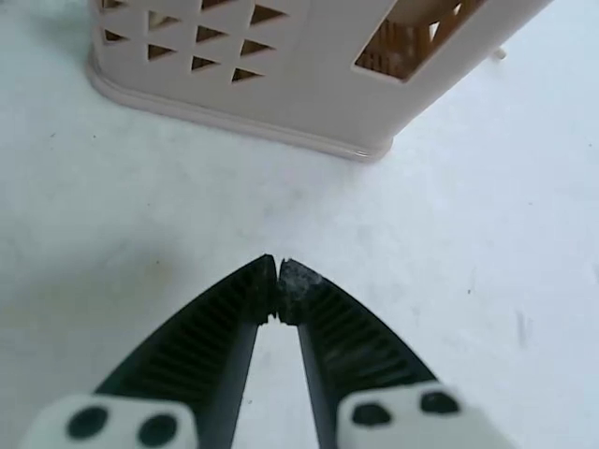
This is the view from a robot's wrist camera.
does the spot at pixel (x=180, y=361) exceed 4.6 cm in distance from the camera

yes

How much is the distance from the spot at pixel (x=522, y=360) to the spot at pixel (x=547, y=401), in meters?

0.022 m

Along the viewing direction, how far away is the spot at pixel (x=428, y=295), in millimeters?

206 mm

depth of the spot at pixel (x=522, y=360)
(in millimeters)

210 mm

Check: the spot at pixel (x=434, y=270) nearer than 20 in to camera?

yes

